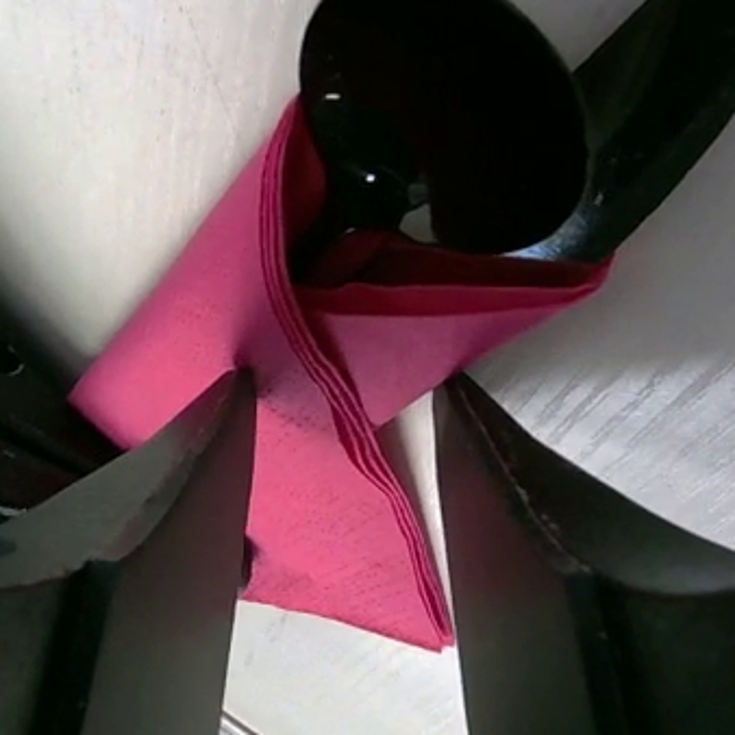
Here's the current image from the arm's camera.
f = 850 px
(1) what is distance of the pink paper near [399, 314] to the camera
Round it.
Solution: about 12 cm
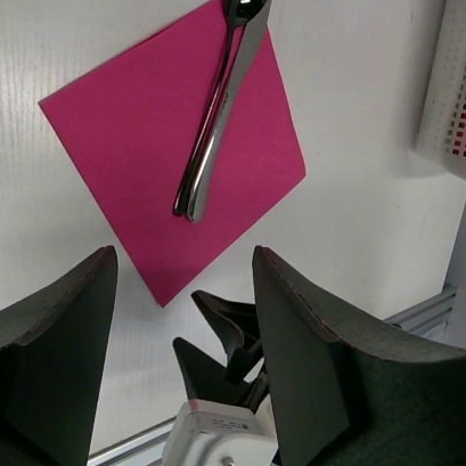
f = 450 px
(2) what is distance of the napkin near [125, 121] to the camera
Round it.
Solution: about 32 cm
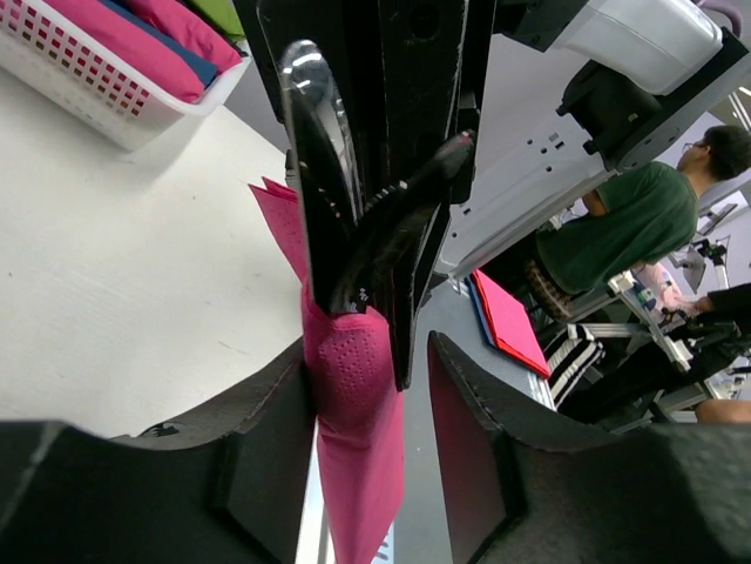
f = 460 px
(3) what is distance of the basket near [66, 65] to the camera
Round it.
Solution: about 40 cm
